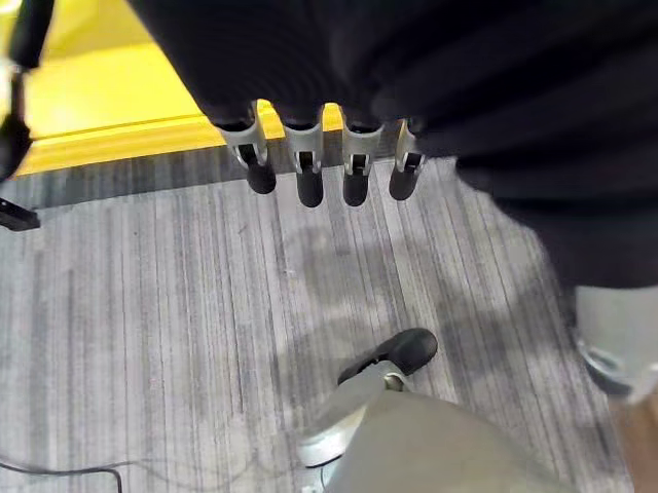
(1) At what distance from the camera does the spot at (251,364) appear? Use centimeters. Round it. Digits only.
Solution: 51
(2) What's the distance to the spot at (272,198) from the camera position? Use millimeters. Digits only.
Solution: 567
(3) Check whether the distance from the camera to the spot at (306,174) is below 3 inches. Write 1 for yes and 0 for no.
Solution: 0
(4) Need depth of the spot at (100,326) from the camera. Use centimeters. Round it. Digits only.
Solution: 52
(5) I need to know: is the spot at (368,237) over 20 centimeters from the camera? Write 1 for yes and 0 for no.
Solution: 1
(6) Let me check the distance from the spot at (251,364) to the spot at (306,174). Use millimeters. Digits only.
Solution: 413
